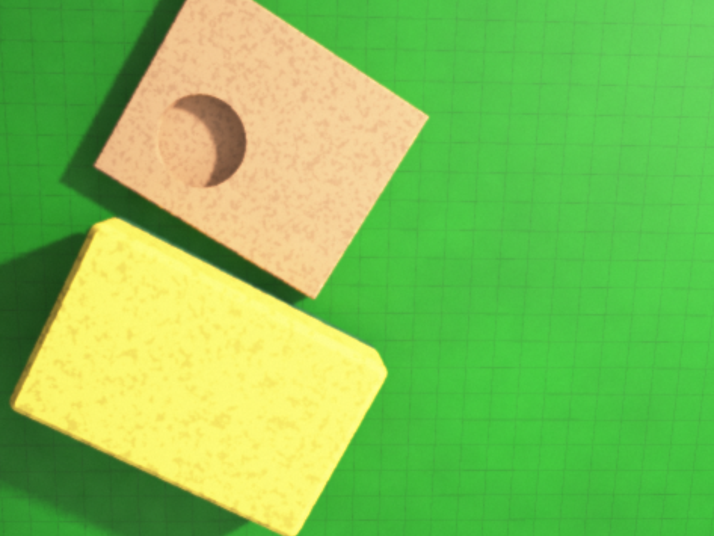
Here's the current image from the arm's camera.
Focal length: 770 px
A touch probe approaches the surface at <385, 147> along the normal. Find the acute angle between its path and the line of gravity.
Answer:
~0 deg
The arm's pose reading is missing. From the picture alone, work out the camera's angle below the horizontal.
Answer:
~80 deg
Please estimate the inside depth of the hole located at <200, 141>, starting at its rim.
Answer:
~0.7 cm
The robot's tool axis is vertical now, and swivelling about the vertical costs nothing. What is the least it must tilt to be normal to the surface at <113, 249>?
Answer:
~1 deg
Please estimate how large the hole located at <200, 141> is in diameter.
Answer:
~2.5 cm
